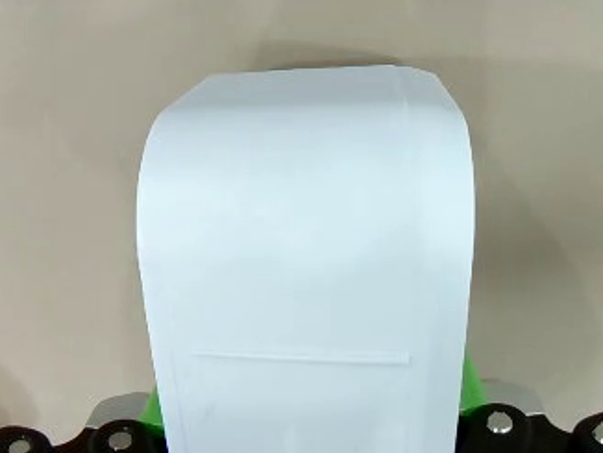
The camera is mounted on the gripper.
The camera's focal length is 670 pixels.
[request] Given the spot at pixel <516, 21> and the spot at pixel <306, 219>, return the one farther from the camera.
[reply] the spot at pixel <516, 21>
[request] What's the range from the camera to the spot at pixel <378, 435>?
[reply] around 9.7 cm
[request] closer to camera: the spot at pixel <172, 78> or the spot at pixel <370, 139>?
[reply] the spot at pixel <370, 139>
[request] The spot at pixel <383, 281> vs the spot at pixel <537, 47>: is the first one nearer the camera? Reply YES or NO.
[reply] YES
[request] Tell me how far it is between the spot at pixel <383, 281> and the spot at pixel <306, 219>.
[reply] around 1.4 cm
